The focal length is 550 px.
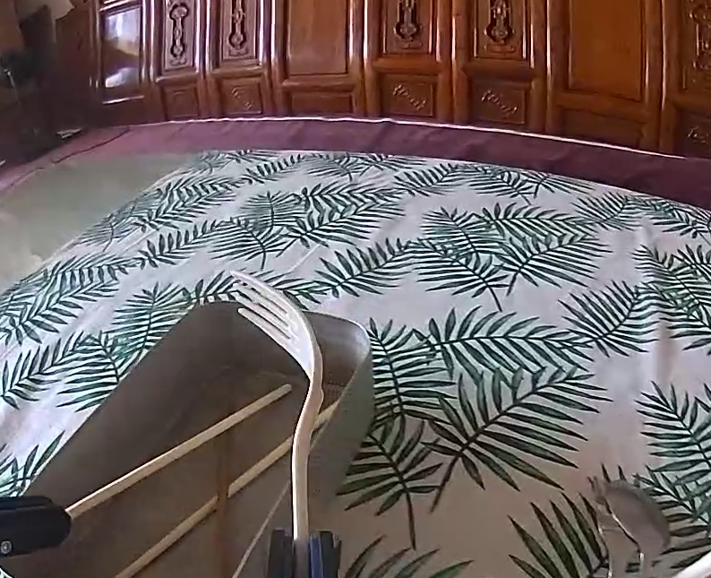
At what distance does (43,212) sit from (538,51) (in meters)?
1.056

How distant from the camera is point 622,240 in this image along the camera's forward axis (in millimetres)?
496

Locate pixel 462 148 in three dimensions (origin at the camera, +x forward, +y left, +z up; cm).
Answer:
(107.6, -21.5, 28.8)

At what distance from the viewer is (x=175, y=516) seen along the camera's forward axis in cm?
26.0

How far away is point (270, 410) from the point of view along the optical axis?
0.322 meters

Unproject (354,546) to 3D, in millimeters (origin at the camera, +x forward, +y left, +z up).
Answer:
(243, -1, -121)

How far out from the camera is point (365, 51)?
130.8cm

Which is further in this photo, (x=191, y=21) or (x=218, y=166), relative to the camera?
(x=191, y=21)

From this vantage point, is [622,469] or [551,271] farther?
[551,271]

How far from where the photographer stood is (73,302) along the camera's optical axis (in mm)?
465

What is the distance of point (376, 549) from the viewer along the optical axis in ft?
0.787

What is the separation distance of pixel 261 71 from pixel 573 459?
1.402 meters

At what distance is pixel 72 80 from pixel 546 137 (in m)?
1.576

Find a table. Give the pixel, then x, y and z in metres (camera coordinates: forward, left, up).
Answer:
(54, 184), at (0.828, 0.496, 0.201)

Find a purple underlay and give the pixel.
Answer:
(393, 134)

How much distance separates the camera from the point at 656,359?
1.135 feet

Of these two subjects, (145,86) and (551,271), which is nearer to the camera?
(551,271)

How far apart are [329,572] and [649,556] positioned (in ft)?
0.665

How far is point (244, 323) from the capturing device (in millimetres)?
337
